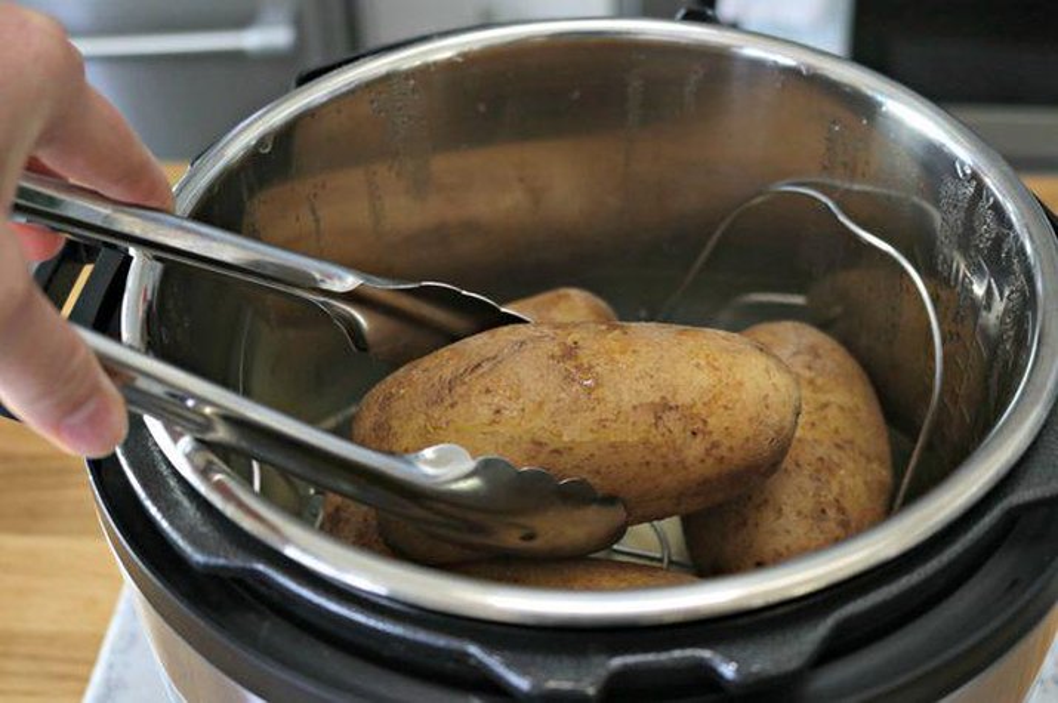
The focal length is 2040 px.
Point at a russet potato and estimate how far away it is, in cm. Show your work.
Position in the image: (601, 407)
Edge pixels: (366, 398), (796, 421)
Size in pixels = sqrt((796 - 366)^2 + (421 - 398)^2) = 431 px
Real size: about 11.0 cm
Distance = focal length * real size / size in pixels = 2040 * 11.0 / 431 = 52.1 cm
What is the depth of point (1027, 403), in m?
0.48
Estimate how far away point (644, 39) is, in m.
0.62
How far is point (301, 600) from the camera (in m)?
0.46
